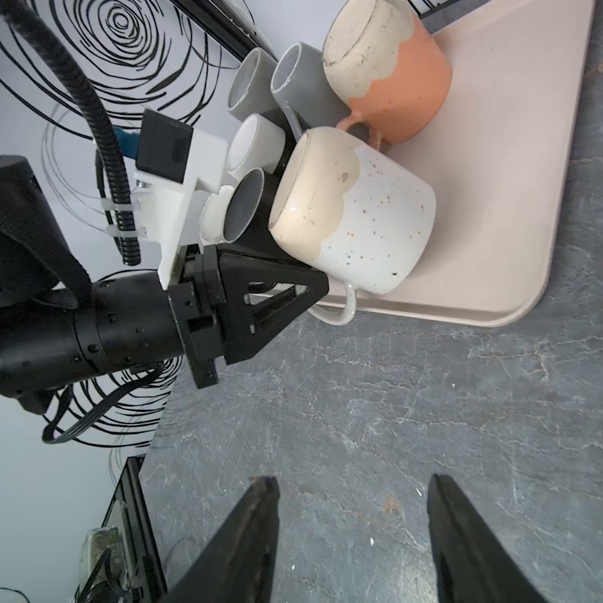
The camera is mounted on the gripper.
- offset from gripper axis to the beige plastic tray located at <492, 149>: Right by 0.11 m / up by 0.07 m
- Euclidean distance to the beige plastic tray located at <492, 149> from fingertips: 0.26 m
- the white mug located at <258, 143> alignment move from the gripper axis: Left by 0.09 m / up by 0.06 m
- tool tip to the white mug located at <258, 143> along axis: 0.32 m
